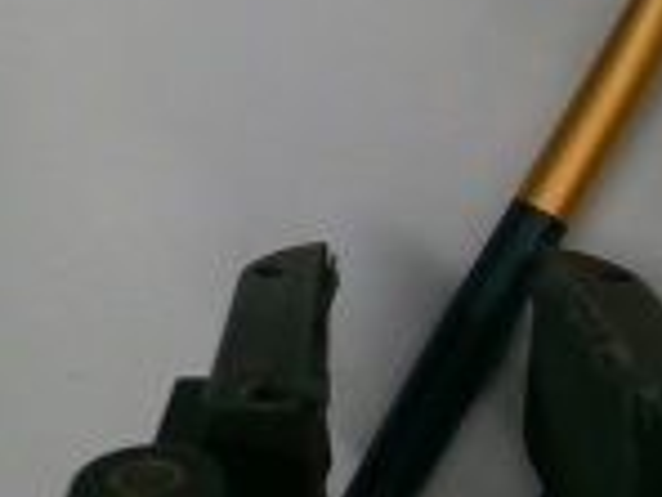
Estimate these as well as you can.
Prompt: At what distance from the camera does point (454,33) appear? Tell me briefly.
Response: Maybe 12.8 centimeters.

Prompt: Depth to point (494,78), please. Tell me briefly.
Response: The depth is 12.6 centimeters.

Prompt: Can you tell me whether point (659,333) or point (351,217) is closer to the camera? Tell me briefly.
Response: Looks like point (659,333).

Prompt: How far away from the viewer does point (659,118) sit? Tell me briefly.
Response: It's roughly 12.1 centimeters from the lens.

